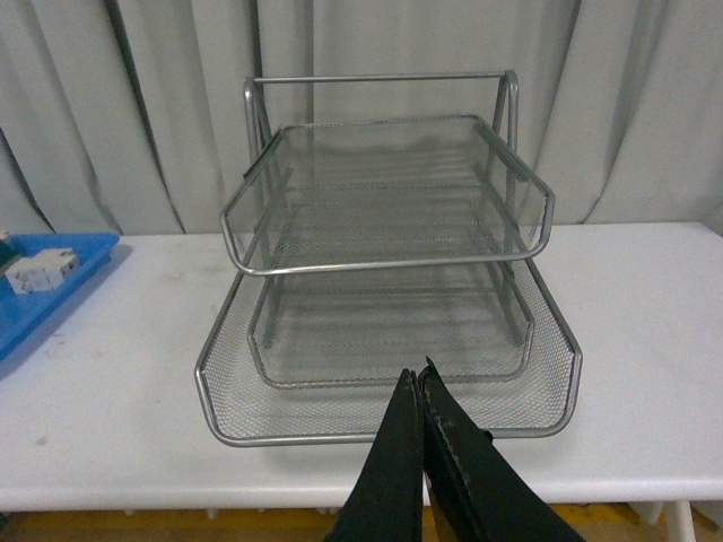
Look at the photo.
Comparing how far the surface at (5, 264) and the surface at (651, 47) are from the camera, the farther is the surface at (5, 264).
Between the surface at (207, 31) and the surface at (196, 373), the one that comes first in depth is the surface at (196, 373).
The surface at (646, 318) has a depth from the camera of 53 centimeters.
Seen from the camera, the surface at (314, 173) lies at a depth of 67 centimeters.
The distance between the camera and the surface at (409, 55) comes out to 58 centimeters.
The distance of the surface at (646, 318) from the surface at (196, 373) is about 50 centimeters.
